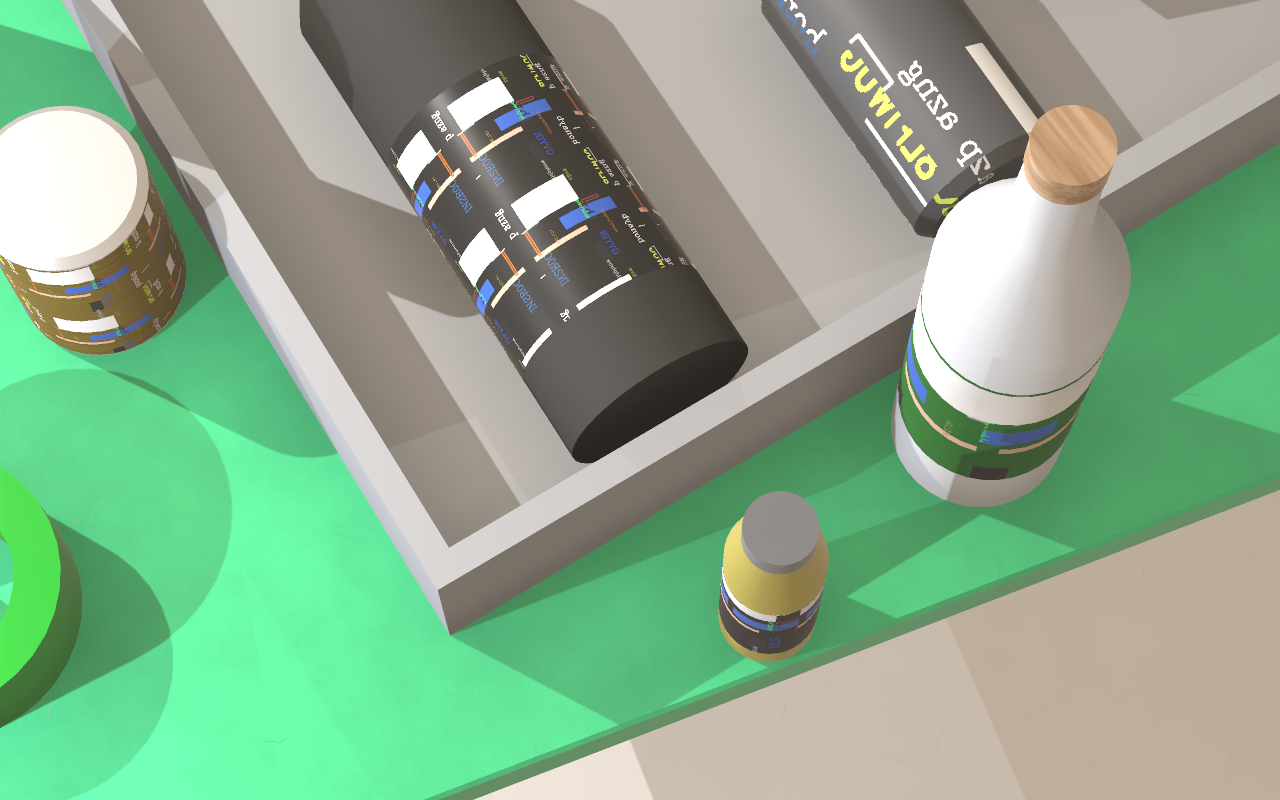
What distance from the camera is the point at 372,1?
4.020 ft

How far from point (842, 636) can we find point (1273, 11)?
1.182 ft

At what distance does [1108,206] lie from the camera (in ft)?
4.02

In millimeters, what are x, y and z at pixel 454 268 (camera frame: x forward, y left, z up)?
(1225, 80, 57)

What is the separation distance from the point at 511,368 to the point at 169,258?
0.514 feet

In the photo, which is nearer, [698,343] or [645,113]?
[698,343]

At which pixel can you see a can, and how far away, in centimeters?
(86, 232), 116.7 centimeters

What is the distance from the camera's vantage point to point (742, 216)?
1.28 m

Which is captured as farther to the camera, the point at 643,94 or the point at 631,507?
the point at 643,94

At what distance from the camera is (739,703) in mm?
2081

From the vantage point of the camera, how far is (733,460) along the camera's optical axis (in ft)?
4.06

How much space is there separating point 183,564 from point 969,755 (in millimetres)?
959

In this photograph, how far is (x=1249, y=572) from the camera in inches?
83.16

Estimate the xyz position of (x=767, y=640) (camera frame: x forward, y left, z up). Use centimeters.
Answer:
(118.4, -5.3, -10.0)

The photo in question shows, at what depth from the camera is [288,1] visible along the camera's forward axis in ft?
4.33

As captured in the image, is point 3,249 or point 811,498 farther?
point 811,498

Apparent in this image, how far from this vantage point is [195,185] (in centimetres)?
121.1

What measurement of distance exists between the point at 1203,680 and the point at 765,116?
3.035 feet
